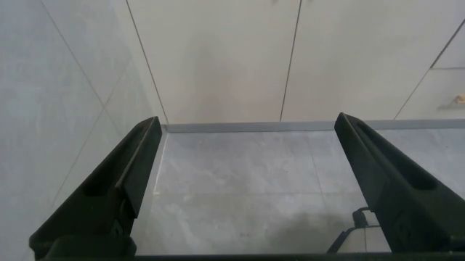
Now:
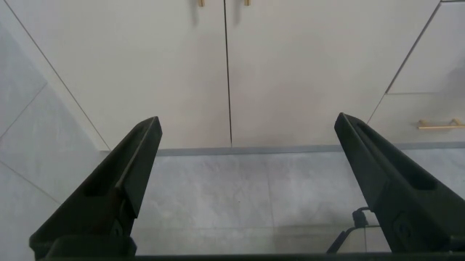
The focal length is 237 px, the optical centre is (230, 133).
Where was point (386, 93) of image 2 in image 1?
[431, 68]
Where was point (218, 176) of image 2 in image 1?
[267, 150]
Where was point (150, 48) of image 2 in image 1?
[236, 22]
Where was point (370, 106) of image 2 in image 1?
[415, 80]
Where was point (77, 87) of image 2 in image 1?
[161, 59]
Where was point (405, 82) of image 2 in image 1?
[451, 57]
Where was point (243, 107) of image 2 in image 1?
[303, 81]
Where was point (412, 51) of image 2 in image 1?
[463, 26]
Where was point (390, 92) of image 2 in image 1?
[435, 67]
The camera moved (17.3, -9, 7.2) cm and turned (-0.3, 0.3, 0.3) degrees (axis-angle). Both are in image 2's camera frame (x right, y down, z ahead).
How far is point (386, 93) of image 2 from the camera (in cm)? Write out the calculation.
Match in image 1: (431, 68)
Lens distortion: too large to triangulate
Estimated depth ≈ 58.1 cm
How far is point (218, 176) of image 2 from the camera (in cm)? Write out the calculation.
Match in image 1: (267, 150)
Lens distortion: small
Corrected for the turn = (267, 150) rotated by (0.3, -0.3, -0.3) degrees = (266, 149)
Shift in x = 266 − 218 = 48 px
Pixels from centre = 266 − 230 = 36 px
Depth = (focal length × move right − pixels from centre × move ahead) / shift = (237 × 17.3 − 36 × 7.2) / 48 = (4100.1 − 259.2) / 48 = 3840.9 / 48 = 80.0 cm
